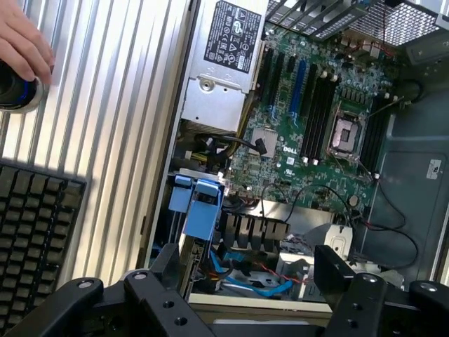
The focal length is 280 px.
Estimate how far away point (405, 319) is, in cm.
9.0
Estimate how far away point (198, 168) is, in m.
0.398
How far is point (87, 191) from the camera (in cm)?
43.2
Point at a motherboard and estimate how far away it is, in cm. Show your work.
Location: (323, 91)
Edges: (299, 190), (331, 39)
Span in the image = √((331 − 299)² + (190 − 39)²) = 154 px
True span ≈ 27.2 cm
Distance = focal length × true span ÷ span in the image = 280 × 27.2 ÷ 154 = 49.5 cm
